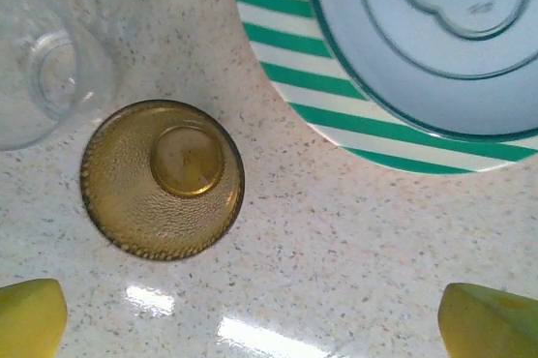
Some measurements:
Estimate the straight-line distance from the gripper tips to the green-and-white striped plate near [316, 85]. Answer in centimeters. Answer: 15.2
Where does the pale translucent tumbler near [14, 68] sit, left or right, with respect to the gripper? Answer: left
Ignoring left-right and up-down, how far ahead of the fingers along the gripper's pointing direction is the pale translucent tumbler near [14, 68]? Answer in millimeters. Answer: 168
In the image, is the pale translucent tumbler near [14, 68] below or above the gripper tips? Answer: above
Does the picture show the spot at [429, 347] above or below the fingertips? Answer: below
